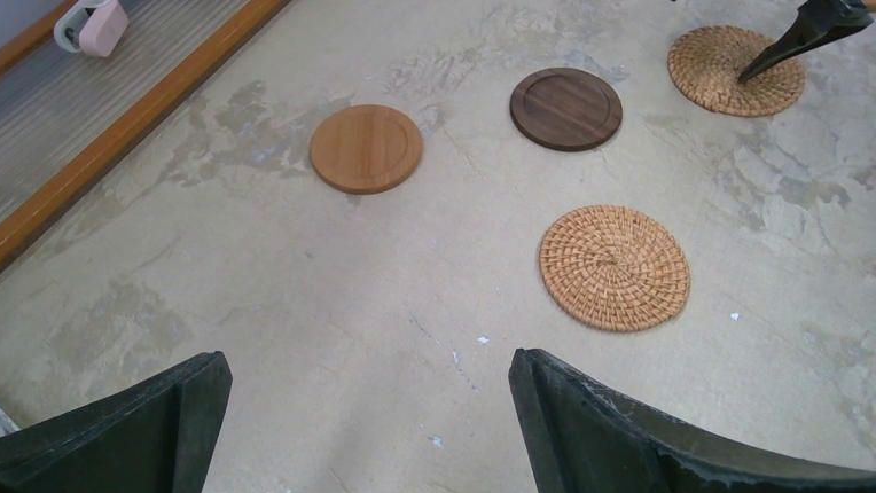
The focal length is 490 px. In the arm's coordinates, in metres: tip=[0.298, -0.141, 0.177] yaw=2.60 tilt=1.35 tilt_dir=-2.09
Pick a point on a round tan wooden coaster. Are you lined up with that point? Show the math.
Round tan wooden coaster: pixel (364, 148)
Where the gripper would land, going straight down: (406, 459)
Offset right in the picture ≈ -0.032 m
Offset up in the picture ≈ 0.234 m
Picture right, in the arm's axes = (cos(yaw), sin(yaw)) = (cos(2.60), sin(2.60)) = (-0.857, 0.516)
Picture up, in the arm's axes = (-sin(yaw), cos(yaw)) = (-0.516, -0.857)
Move = offset right * picture right + offset up * picture up = -0.032 * (-0.857, 0.516) + 0.234 * (-0.516, -0.857) = (-0.093, -0.217) m
New position = tip + move = (0.298, -0.141) + (-0.093, -0.217) = (0.205, -0.358) m
Distance to move = sqrt((-0.093)^2 + (-0.217)^2) = 0.236 m
Lined up (within 0.02 m)? 0.236 >= 0.02, so no
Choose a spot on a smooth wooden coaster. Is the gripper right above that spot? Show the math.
Smooth wooden coaster: pixel (566, 108)
Where the gripper would land, going straight down: (406, 459)
Offset right in the picture ≈ 0.133 m
Offset up in the picture ≈ 0.269 m
Picture right, in the arm's axes = (cos(yaw), sin(yaw)) = (cos(2.60), sin(2.60)) = (-0.857, 0.516)
Picture up, in the arm's axes = (-sin(yaw), cos(yaw)) = (-0.516, -0.857)
Move = offset right * picture right + offset up * picture up = 0.133 * (-0.857, 0.516) + 0.269 * (-0.516, -0.857) = (-0.253, -0.162) m
New position = tip + move = (0.298, -0.141) + (-0.253, -0.162) = (0.045, -0.303) m
Distance to move = sqrt((-0.253)^2 + (-0.162)^2) = 0.300 m
Lined up (within 0.02 m)? 0.300 >= 0.02, so no
